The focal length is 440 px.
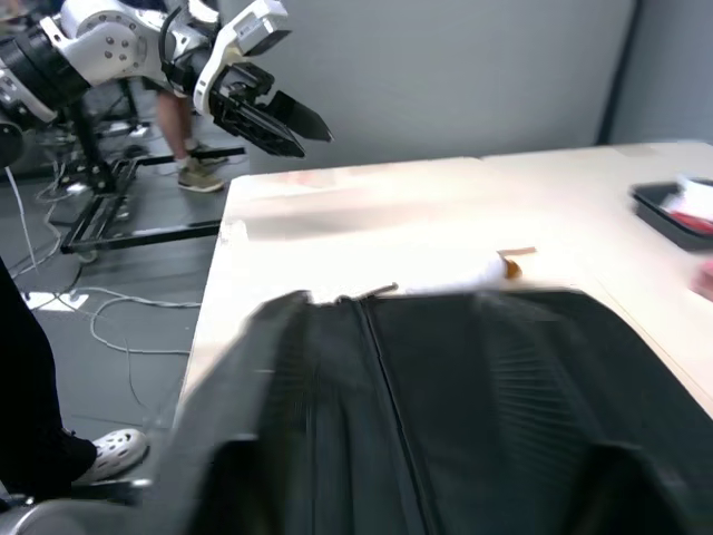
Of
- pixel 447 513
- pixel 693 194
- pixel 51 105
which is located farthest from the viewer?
pixel 693 194

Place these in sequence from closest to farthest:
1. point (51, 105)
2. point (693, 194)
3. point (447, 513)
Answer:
1. point (447, 513)
2. point (51, 105)
3. point (693, 194)

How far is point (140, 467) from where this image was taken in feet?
3.644

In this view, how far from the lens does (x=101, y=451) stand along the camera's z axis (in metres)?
1.063

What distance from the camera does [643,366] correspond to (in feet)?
0.961

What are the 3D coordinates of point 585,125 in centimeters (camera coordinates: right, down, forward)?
(42.1, -25.4, 78.9)

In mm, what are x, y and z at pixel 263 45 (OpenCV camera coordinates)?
(-86, -204, 404)

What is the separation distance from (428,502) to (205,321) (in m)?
0.248

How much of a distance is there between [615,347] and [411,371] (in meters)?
0.148

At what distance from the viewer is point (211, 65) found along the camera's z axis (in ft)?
1.300

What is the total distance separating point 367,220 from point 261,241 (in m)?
0.131

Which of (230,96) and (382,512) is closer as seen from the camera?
(382,512)

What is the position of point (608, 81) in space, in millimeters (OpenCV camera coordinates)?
(458, -329, 777)

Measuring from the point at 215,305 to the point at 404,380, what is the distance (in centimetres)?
20.5

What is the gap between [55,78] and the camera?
35.6 cm

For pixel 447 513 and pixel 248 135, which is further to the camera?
pixel 248 135

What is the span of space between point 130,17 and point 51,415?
31.51 inches

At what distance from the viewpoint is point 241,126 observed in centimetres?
41.6

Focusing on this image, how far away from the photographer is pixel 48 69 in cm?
35.1

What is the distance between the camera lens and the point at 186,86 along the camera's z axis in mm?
412

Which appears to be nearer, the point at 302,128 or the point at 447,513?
the point at 447,513

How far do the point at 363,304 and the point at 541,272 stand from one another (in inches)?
7.85

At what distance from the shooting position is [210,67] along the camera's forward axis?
0.396 meters
